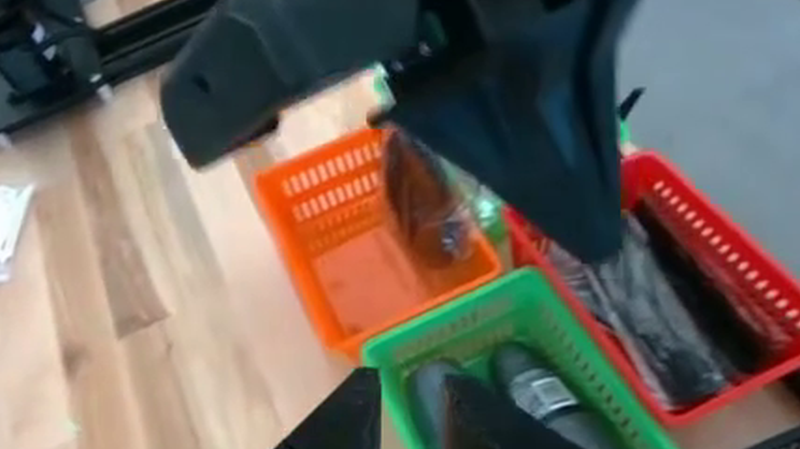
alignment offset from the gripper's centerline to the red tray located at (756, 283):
right 211 mm, down 57 mm
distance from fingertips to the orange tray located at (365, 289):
313 mm
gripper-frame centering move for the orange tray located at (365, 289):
left 2 mm, down 93 mm
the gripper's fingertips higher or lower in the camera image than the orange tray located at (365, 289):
lower
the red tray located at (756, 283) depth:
329 mm
